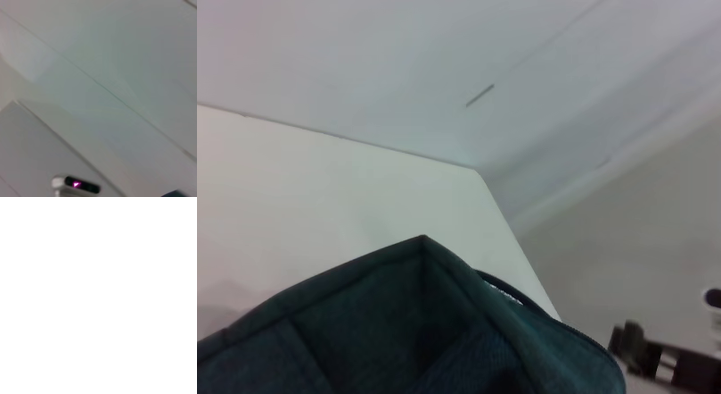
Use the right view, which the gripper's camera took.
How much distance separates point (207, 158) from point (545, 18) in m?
0.35

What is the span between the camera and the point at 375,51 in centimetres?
47.6

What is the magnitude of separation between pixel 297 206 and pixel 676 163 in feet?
4.08

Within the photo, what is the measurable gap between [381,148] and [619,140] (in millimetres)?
663

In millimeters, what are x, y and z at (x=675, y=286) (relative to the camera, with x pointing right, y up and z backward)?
(590, -244, -1508)

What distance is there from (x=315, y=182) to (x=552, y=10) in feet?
0.95

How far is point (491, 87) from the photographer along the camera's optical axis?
2.126 feet

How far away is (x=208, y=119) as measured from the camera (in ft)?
1.42

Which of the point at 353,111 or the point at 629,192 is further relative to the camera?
the point at 629,192

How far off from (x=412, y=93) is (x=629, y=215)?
1104 millimetres

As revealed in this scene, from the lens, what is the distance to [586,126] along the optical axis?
965mm

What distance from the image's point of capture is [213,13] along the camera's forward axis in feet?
1.17

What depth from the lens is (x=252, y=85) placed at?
0.44 meters

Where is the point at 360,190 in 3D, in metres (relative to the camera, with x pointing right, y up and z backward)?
(-0.104, 0.007, -0.570)

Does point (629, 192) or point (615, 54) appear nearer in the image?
point (615, 54)

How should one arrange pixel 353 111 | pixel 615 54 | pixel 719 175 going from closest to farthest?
1. pixel 353 111
2. pixel 615 54
3. pixel 719 175

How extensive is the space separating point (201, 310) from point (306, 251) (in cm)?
12.0

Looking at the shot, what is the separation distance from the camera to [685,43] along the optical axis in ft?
2.67

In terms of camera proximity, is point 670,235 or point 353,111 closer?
point 353,111

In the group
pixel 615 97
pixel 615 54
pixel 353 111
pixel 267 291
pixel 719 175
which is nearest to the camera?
pixel 267 291

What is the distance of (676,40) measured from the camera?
0.78 metres

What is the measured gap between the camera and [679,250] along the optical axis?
4.907 feet

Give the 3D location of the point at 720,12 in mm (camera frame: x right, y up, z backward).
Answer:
(359, 253, -765)
